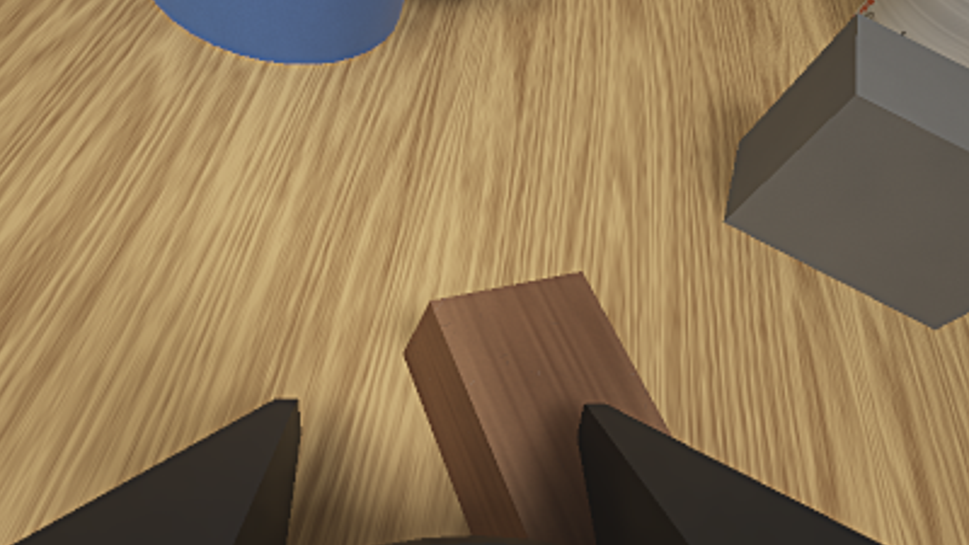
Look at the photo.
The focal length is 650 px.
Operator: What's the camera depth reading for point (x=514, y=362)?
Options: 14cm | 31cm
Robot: 14cm
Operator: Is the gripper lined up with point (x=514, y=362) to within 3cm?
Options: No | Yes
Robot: Yes
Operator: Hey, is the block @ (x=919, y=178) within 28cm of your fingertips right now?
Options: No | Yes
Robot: Yes
